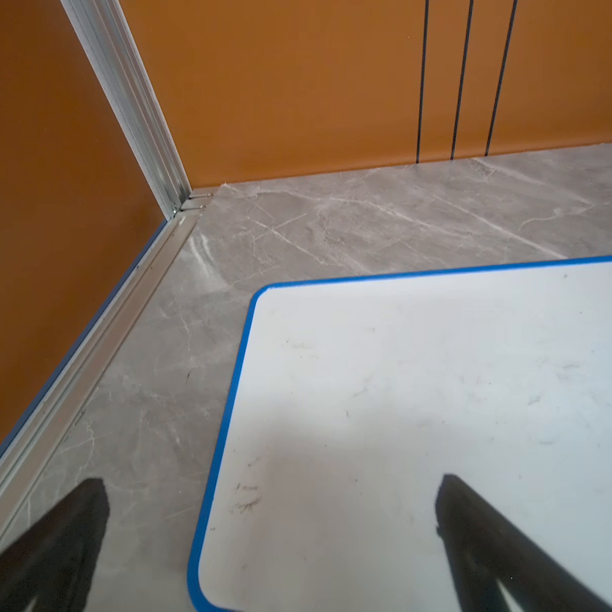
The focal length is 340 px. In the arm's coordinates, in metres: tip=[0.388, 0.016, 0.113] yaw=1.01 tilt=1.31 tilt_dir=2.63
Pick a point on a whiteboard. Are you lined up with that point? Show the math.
Whiteboard: pixel (576, 381)
Going straight down, the gripper lands at: (312, 577)
Offset right in the image ≈ 0.154 m
Offset up in the image ≈ 0.074 m
Image right, in the arm's axes = (cos(yaw), sin(yaw)) = (cos(1.01), sin(1.01)) = (0.532, 0.847)
Image up, in the arm's axes = (-sin(yaw), cos(yaw)) = (-0.847, 0.532)
Move = offset right × image right + offset up × image up = 0.154 × (0.532, 0.847) + 0.074 × (-0.847, 0.532) = (0.019, 0.170) m
Goal = tip + move = (0.388, 0.016) + (0.019, 0.170) = (0.407, 0.186) m
Distance to move = √(0.019² + 0.170²) = 0.171 m
Lined up (within 0.02 m)? 0.171 ≥ 0.02, so no
